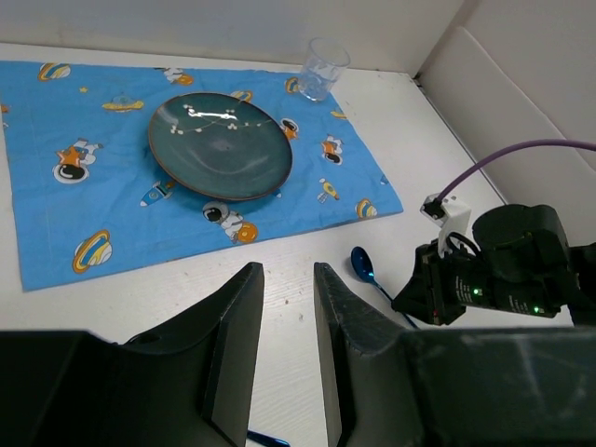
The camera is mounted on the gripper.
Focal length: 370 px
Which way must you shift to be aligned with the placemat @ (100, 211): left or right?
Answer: left
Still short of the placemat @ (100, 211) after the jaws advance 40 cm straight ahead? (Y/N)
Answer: N
